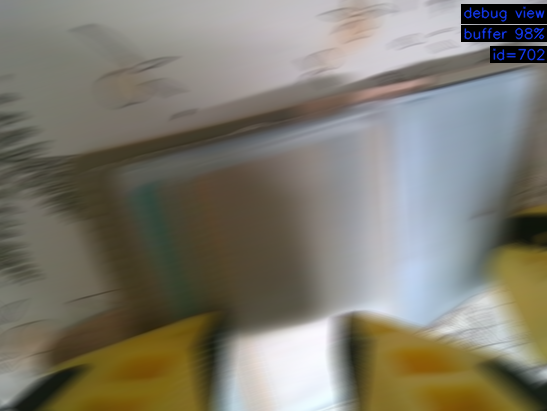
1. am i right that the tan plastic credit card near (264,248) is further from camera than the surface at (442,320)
No
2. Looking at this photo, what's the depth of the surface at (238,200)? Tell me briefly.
It's about 8.5 cm away.
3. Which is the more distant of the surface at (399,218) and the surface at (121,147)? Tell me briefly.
The surface at (399,218), I'd say.
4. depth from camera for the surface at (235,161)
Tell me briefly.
The camera is 8.2 cm from the surface at (235,161).
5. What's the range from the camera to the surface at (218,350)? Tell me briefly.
I'd estimate 8.6 cm.
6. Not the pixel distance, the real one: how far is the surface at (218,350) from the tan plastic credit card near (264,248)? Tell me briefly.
~2.9 cm
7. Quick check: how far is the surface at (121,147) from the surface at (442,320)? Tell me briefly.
They're about 15.5 cm apart.
